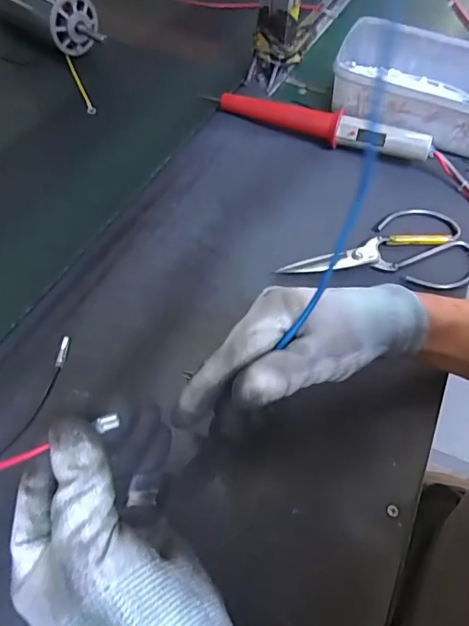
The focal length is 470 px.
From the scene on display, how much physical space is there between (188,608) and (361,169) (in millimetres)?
465

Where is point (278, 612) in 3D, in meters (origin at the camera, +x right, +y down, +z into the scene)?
(0.028, 0.184, 0.295)

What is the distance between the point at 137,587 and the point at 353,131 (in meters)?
0.483

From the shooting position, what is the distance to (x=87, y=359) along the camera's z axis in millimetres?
382

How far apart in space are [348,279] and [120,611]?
0.324m

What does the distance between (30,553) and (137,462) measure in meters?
0.071

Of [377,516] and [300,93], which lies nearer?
[377,516]

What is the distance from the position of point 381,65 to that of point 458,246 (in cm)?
32.7

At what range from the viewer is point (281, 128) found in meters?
0.565

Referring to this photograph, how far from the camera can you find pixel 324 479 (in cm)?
34.0

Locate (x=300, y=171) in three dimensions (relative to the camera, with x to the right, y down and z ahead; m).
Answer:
(0.076, -0.162, 0.526)

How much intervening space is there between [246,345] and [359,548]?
170 millimetres

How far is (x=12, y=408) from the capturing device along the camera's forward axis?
1.199 ft

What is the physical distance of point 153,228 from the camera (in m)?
0.470

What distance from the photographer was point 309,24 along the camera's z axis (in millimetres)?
726

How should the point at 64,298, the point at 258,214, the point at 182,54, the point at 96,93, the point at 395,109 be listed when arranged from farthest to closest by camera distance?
the point at 182,54, the point at 96,93, the point at 395,109, the point at 258,214, the point at 64,298

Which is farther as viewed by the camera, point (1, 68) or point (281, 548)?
point (1, 68)

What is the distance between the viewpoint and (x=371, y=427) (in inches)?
14.20

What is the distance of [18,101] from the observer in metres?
0.619

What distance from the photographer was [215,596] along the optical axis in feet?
0.744

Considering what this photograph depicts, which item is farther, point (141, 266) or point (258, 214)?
point (258, 214)

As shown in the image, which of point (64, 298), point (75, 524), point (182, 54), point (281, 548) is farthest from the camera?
point (182, 54)

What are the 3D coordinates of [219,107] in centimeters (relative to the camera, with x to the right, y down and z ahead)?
(-1.8, -25.6, 57.5)
